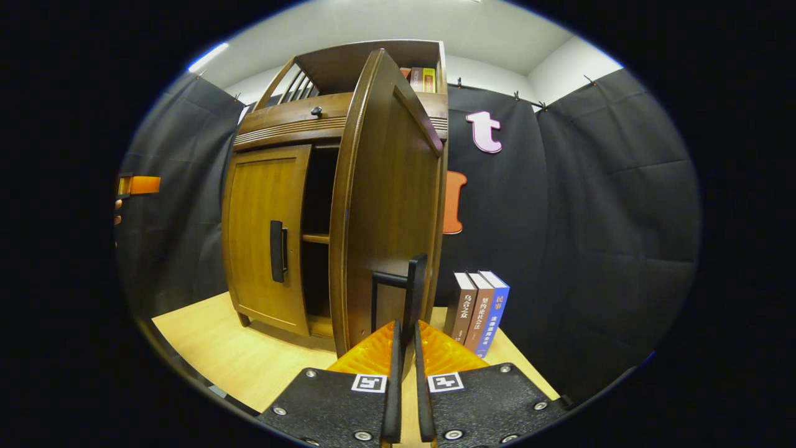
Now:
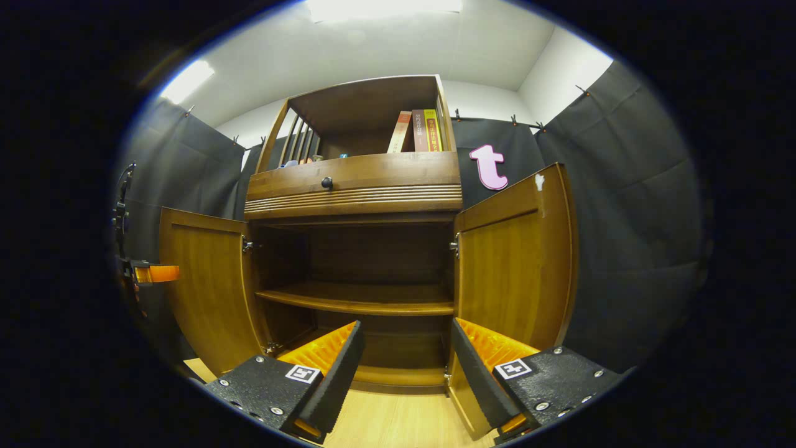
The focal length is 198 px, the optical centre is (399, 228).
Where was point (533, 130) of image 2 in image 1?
[535, 108]
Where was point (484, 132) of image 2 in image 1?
[484, 101]
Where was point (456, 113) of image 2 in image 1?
[458, 81]
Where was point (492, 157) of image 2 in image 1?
[488, 123]
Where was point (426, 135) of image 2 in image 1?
[422, 87]
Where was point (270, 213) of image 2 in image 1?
[259, 142]
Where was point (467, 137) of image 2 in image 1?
[466, 103]
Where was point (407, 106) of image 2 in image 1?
[407, 65]
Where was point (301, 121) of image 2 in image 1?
[303, 75]
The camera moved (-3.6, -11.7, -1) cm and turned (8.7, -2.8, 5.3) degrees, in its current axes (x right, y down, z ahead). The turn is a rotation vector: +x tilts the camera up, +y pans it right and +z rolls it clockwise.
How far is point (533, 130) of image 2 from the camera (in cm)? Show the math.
In image 1: (535, 108)
Lens distortion: too large to triangulate
Estimated depth ≈ 101.3 cm
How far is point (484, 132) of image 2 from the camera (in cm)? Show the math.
In image 1: (484, 101)
Lens distortion: too large to triangulate
Estimated depth ≈ 102.2 cm
